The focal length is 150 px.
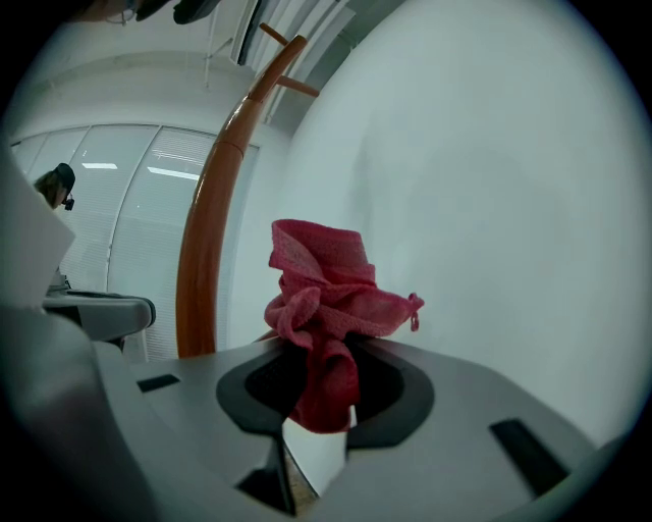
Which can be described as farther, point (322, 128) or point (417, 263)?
point (322, 128)

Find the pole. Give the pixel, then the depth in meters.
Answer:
(209,233), 0.092 meters

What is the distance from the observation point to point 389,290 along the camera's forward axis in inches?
10.31

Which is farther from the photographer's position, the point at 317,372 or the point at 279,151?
the point at 279,151

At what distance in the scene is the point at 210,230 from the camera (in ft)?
0.305

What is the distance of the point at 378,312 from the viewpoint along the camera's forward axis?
9.8 cm

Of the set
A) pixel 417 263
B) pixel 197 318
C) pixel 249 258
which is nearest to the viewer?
pixel 197 318

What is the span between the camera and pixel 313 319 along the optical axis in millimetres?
89

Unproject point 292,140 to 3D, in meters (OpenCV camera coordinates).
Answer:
(-0.351, -1.165, 1.260)

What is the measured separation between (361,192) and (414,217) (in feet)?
0.556

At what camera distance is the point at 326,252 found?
0.327 feet

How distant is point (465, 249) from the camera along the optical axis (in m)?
0.165

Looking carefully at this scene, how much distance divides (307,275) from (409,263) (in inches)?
8.11

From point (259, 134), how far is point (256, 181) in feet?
1.773

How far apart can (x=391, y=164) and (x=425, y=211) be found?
14.4cm

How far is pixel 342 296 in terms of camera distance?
95 mm

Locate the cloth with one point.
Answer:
(323, 297)

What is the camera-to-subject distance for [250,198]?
1.105 metres

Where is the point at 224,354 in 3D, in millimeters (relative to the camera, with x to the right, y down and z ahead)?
(-51, 46, 59)
